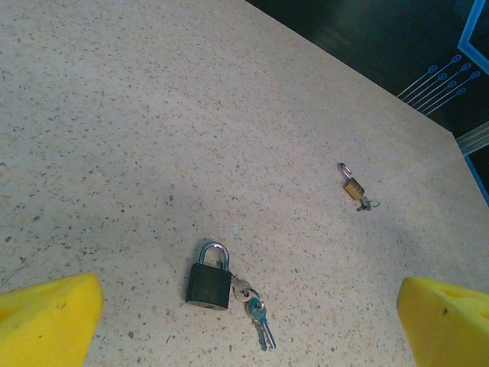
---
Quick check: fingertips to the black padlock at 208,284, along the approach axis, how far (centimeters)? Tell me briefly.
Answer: Still 9.4 cm.
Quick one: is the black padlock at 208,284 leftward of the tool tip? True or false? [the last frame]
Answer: true
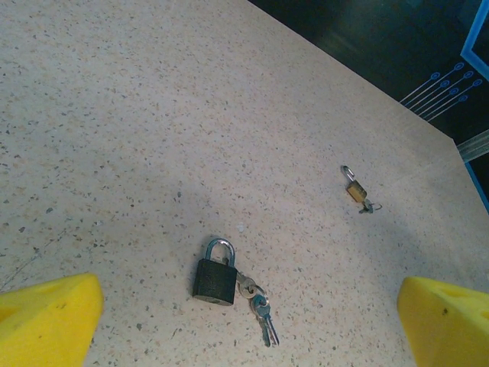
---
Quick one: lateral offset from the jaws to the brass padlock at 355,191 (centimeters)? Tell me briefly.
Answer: Around 14.1 cm to the right.
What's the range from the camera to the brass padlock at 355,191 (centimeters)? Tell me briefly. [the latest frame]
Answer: Approximately 39.3 cm.
